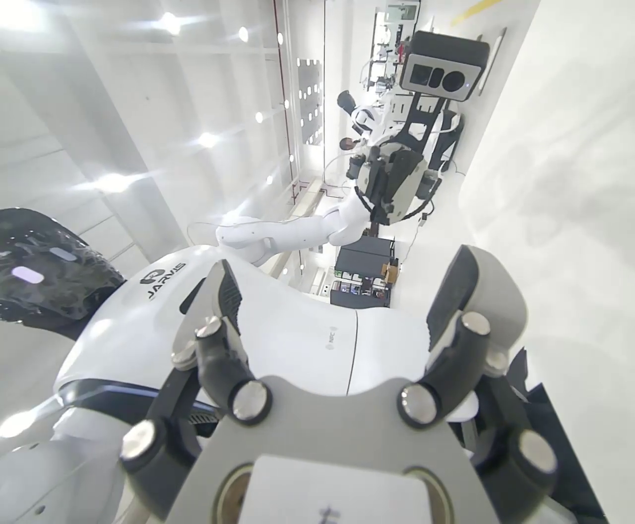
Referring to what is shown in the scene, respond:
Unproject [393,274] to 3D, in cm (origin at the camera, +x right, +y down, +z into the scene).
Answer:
(125.8, 65.6, 491.5)

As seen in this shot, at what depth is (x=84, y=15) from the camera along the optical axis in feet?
9.144

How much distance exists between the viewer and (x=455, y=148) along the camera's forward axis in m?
2.577

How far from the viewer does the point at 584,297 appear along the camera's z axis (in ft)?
0.738

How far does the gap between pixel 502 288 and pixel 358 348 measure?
0.325 meters

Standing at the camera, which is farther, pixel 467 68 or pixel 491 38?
pixel 491 38

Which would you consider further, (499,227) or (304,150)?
(304,150)

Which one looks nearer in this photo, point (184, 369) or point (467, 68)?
point (184, 369)

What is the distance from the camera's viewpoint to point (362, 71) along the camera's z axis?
5.593 m

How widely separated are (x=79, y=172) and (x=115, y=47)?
1.858m

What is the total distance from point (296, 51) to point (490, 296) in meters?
7.907

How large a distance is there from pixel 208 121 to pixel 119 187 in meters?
2.042

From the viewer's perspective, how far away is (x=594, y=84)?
0.823ft

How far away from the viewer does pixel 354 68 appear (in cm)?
570.9

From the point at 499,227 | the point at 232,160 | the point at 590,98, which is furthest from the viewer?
the point at 232,160

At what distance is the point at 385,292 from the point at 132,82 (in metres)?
5.829

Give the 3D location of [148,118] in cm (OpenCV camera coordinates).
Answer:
(-310.8, -209.6, 365.4)

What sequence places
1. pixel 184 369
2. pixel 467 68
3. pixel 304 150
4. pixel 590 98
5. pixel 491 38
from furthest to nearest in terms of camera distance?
pixel 304 150 → pixel 491 38 → pixel 590 98 → pixel 467 68 → pixel 184 369

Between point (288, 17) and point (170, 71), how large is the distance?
12.064 feet

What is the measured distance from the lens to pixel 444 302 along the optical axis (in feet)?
0.283

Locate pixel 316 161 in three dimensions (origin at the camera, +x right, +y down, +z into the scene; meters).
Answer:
(-0.669, -2.760, 7.284)

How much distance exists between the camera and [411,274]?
12.340 feet

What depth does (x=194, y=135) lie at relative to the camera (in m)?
4.315
